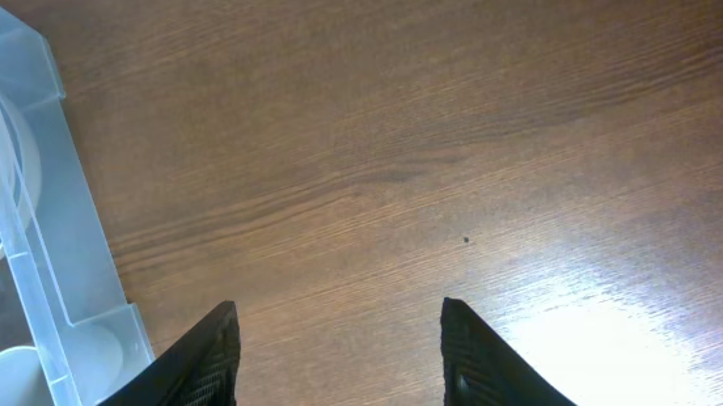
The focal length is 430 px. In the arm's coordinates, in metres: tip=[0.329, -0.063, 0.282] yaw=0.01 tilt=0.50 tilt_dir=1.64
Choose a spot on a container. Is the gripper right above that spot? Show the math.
Container: at (38, 300)
Where the gripper would land: (342, 229)
Error right in the image ≈ -0.186 m
Error up in the image ≈ -0.036 m
Image right, in the arm's axes = (cos(yaw), sin(yaw)) = (cos(0.01), sin(0.01)) = (1.000, 0.010)
Image up, in the arm's axes = (-sin(yaw), cos(yaw)) = (-0.010, 1.000)
Move = error right · image right + error up · image up = -0.186 · (1.000, 0.010) + (-0.036) · (-0.010, 1.000) = (-0.186, -0.038) m
New position = tip + move = (0.329, -0.063) + (-0.186, -0.038) = (0.143, -0.101) m
Length of the move = √((-0.186)² + (-0.038)²) = 0.190 m
Lined up (within 0.02 m)? 0.190 ≥ 0.02, so no
